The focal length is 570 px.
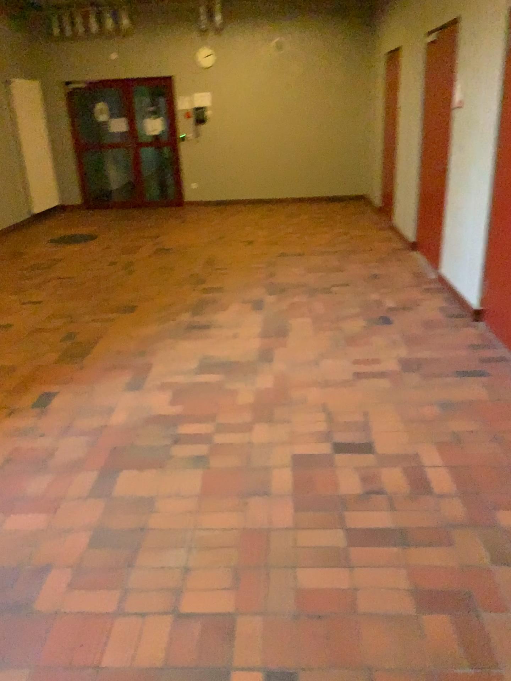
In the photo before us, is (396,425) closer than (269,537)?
No

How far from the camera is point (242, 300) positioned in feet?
16.3

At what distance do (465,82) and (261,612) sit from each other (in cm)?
400

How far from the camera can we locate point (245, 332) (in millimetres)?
4250

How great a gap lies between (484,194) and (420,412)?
183cm

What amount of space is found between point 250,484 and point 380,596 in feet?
2.59

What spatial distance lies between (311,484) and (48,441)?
1386mm

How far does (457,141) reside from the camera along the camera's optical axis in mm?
4422

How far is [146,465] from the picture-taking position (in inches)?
106

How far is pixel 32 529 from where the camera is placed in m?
2.30

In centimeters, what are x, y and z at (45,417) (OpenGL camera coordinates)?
(-116, -47, -315)

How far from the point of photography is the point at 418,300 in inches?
189

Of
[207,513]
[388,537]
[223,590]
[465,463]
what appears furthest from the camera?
[465,463]

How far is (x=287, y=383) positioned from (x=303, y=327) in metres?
0.97

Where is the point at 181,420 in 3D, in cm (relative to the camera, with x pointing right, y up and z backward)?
(-40, -47, -307)

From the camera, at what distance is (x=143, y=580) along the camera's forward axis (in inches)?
80.0

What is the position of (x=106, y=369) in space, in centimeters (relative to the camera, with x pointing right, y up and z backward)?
(-97, -24, -369)

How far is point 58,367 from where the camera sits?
149 inches

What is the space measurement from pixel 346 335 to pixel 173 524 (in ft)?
7.25

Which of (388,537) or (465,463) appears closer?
(388,537)

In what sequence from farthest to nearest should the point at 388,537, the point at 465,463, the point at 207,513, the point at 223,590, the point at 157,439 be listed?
1. the point at 157,439
2. the point at 465,463
3. the point at 207,513
4. the point at 388,537
5. the point at 223,590

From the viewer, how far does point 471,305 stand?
4336mm

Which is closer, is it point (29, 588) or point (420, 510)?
point (29, 588)
